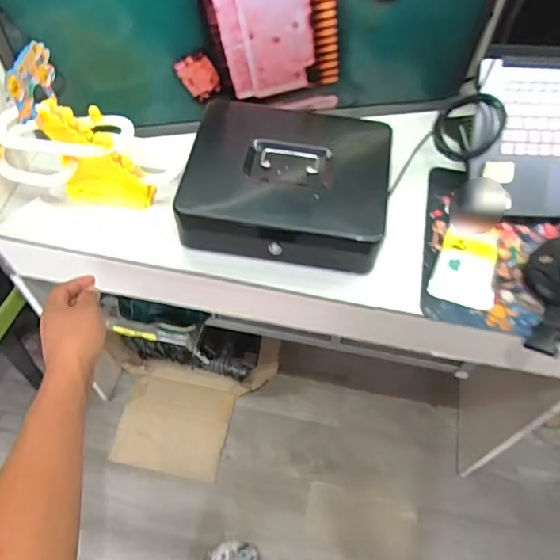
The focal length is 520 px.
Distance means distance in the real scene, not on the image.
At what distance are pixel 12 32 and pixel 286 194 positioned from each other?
43.3 centimetres

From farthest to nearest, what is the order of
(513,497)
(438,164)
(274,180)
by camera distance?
(513,497) > (438,164) > (274,180)

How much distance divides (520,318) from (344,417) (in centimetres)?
75.3

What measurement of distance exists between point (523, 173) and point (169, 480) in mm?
1086

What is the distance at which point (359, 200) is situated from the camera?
2.391 ft

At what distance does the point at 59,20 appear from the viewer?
74.5 centimetres

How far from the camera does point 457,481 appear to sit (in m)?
1.335

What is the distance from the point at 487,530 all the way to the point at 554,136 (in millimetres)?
976

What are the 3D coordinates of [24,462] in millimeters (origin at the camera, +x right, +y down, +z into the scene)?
(-204, 146, 407)

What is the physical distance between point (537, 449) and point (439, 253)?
0.877 metres

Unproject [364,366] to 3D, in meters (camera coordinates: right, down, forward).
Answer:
(0.233, 0.237, 1.427)

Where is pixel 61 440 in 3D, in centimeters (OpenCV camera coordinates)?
(-19.0, 13.9, 44.6)

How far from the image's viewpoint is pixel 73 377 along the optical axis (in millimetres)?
498

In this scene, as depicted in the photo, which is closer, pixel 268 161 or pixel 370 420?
pixel 268 161

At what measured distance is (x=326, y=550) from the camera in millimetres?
1262

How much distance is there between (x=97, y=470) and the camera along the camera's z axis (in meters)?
1.343

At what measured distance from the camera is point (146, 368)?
1.448m

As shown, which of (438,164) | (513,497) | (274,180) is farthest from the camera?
(513,497)

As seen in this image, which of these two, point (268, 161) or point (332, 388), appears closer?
point (268, 161)

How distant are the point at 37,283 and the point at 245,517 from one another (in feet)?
2.583

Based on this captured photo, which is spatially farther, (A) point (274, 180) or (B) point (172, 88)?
(B) point (172, 88)

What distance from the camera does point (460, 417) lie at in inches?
55.99

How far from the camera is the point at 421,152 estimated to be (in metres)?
0.879
